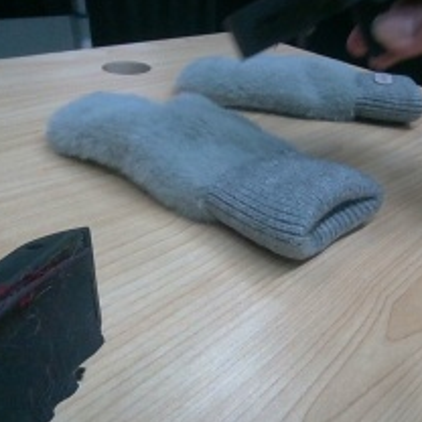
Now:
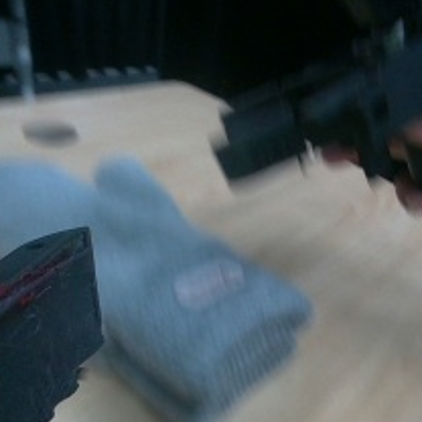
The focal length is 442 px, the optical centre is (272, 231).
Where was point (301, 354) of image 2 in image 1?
[383, 218]
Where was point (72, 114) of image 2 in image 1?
[141, 54]
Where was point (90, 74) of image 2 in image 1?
hidden
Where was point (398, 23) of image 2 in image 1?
out of view
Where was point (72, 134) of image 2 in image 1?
[144, 66]
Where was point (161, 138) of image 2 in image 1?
hidden
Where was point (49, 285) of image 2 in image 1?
on the gripper
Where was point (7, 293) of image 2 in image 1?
on the gripper
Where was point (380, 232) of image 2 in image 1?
out of view
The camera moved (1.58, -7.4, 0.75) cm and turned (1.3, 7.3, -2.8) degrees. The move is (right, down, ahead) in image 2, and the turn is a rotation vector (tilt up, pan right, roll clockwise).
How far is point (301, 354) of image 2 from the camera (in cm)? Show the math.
In image 1: (383, 218)
Lens distortion: small
Corrected for the turn = (383, 218) rotated by (-1.3, -7.3, 2.8) degrees = (325, 232)
Shift in y = 232 - 354 = -122 px
Pixels from centre = 232 - 231 = 1 px
Depth = (focal length * move down - pixels from centre * move ahead) / shift = (442 * (-7.4) - 1 * 0.75) / (-122) = (-3270.8 - 0.75) / (-122) = -3271.55 / (-122) = 26.8 cm
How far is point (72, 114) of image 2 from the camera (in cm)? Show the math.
In image 1: (141, 54)
Lens distortion: small
Corrected for the turn = (141, 54) rotated by (-1.3, -7.3, 2.8) degrees = (88, 50)
Shift in y = 50 - 114 = -64 px
Pixels from centre = 50 - 231 = -181 px
Depth = (focal length * move down - pixels from centre * move ahead) / shift = (442 * (-7.4) - (-181) * 0.75) / (-64) = (-3270.8 - (-135.75)) / (-64) = -3135.05 / (-64) = 49.0 cm
